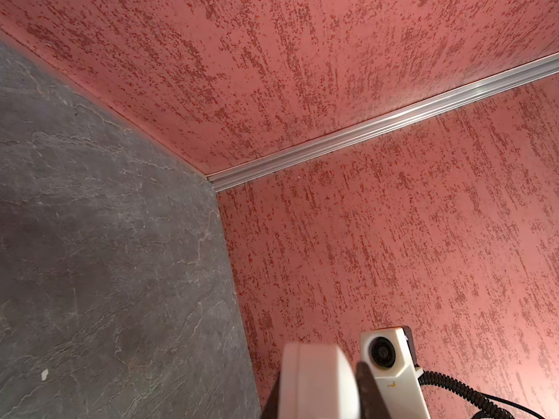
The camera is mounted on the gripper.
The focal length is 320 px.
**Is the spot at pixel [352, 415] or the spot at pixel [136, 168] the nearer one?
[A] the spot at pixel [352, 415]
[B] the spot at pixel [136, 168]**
A

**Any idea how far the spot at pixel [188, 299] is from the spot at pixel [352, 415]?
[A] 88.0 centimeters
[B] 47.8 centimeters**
B

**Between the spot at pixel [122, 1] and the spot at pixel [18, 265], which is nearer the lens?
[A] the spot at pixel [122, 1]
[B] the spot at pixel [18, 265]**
B

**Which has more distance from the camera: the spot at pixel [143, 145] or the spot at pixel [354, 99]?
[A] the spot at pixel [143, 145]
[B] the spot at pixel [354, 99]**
B

